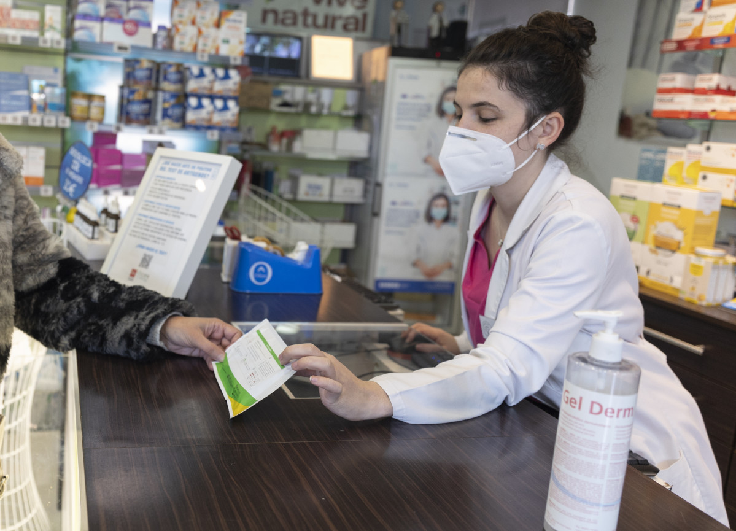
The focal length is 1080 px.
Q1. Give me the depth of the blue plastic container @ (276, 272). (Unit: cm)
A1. 208.6 cm.

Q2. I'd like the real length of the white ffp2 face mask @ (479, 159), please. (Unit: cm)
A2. 17.2 cm.

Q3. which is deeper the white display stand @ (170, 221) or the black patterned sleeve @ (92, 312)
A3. The white display stand.

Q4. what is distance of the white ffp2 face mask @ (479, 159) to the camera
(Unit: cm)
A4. 175.0 cm.

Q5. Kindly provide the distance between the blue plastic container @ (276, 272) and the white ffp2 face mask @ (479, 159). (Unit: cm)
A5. 52.5 cm.

